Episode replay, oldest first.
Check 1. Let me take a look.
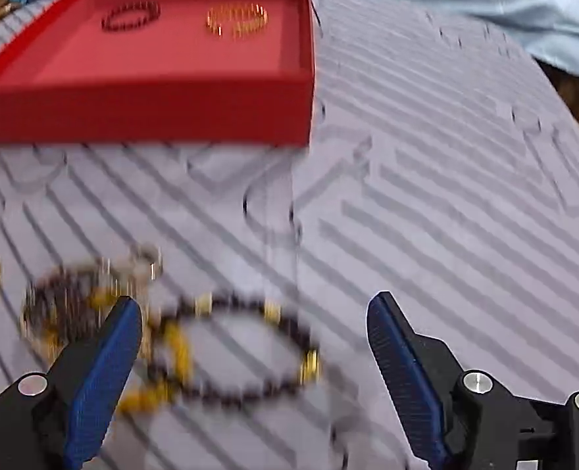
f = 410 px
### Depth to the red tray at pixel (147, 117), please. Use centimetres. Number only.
21.8

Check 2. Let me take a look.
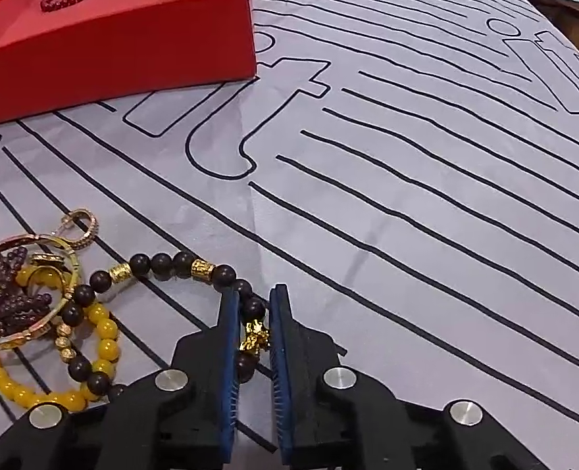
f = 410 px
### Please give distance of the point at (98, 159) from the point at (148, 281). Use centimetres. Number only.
7.4

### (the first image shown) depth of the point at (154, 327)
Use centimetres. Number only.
17.1

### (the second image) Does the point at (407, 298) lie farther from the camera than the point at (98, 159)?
no

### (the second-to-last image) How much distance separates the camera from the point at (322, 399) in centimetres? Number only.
15.6

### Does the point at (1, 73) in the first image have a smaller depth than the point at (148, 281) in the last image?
no

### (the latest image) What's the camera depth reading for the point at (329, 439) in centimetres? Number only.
6.7

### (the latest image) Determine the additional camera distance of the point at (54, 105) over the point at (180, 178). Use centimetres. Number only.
2.6

